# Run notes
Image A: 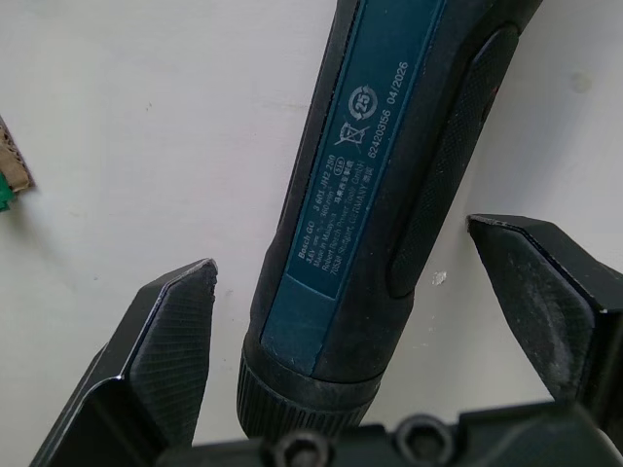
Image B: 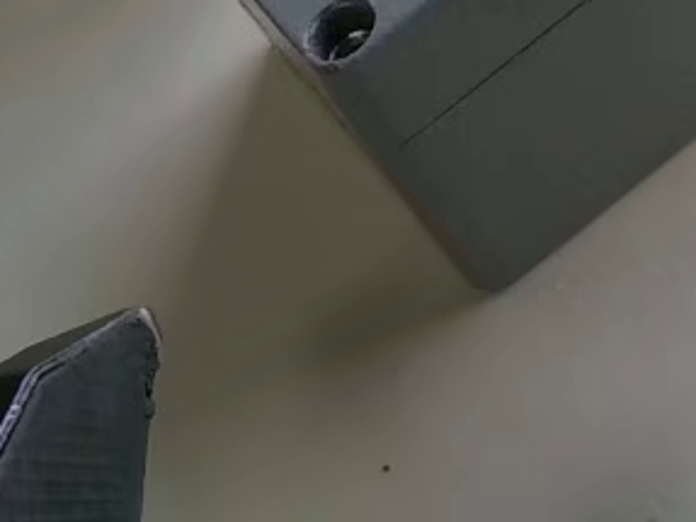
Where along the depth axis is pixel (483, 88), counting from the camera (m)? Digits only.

0.118

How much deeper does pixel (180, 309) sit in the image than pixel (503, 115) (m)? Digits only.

0.050

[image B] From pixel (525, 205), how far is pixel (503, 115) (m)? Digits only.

0.019

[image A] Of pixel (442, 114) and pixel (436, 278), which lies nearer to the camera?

pixel (442, 114)

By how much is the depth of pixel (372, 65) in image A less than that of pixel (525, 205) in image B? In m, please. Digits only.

0.067

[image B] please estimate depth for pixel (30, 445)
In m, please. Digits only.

0.075

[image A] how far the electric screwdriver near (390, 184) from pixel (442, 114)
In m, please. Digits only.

0.016

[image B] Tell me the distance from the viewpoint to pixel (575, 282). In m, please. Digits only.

0.147

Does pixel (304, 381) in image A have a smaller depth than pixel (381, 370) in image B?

yes

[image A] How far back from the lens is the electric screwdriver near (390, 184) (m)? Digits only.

0.075

